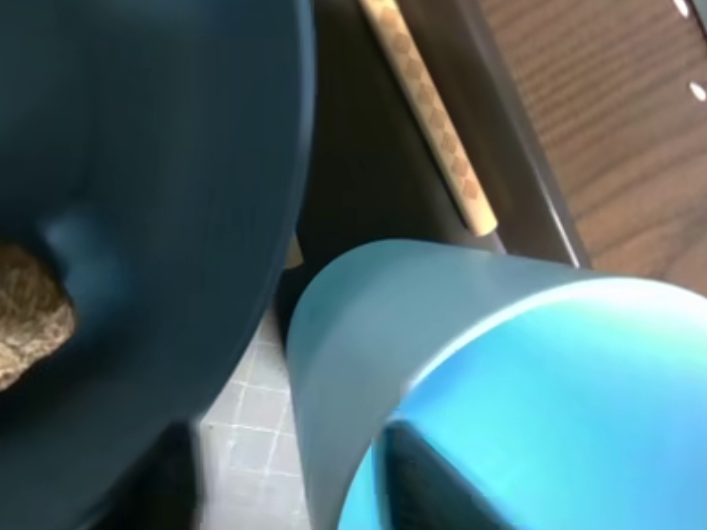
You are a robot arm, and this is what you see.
* **the light-blue cup located at [554, 405] depth from viewpoint:** 129 mm
* **distance camera to the chopsticks located at [411, 74]:** 150 mm
* **depth order the point at [391, 222] vs the point at [368, 373] - farther:** the point at [391, 222]
* **viewer distance to the point at [532, 106]:** 169 mm
